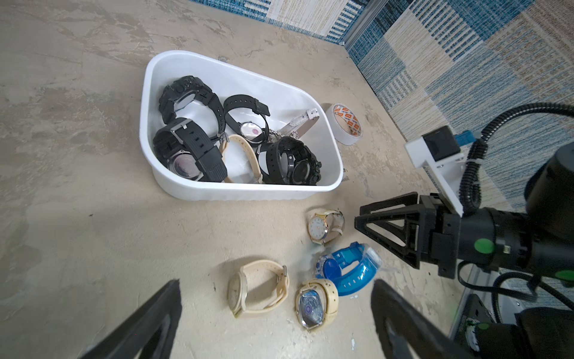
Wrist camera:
How wide do my fingers need to spread to hold the small beige watch located at (323, 232)? No need to be exact. Write numbers in words.
Forty millimetres

How far away from the viewer does the small beige watch located at (323, 232) sit? No need to be exact. Write numbers in words.
Two hundred sixty-four millimetres

What depth would a depth sensor at the camera report for the white storage box located at (230, 80)? No need to be exact. Write numbers in words.
Two hundred seventy-one millimetres

